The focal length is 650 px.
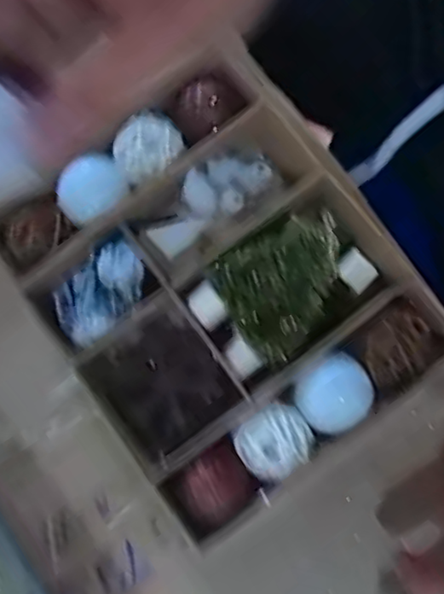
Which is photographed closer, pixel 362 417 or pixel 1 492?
pixel 362 417

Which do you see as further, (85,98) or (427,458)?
(427,458)

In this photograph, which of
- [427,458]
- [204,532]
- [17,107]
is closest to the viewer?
[17,107]

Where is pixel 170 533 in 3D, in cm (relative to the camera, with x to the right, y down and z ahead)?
(-2.7, 12.1, 34.2)

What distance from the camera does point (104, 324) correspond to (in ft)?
1.073

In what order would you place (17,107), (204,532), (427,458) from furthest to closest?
1. (427,458)
2. (204,532)
3. (17,107)

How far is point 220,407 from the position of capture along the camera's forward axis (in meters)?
0.340

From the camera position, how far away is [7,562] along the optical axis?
13.76 inches

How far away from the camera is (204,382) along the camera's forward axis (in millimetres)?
339

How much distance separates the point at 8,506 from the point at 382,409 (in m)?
0.203

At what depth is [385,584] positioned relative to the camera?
13.08 inches

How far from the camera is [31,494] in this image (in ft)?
1.163

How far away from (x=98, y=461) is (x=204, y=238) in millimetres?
134

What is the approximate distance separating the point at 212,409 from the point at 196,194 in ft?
0.377

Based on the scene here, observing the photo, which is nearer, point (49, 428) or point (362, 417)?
point (362, 417)

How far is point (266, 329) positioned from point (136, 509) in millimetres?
120

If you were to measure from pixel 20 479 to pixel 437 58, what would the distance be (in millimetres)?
348

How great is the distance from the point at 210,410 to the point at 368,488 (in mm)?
90

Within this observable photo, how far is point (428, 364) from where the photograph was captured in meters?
0.317

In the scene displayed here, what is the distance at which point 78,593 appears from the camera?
0.343 metres

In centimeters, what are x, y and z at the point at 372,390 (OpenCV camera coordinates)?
(7.5, 4.6, 32.3)

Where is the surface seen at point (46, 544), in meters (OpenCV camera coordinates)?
(-0.092, 0.129, 0.350)

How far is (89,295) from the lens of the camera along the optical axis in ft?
1.094
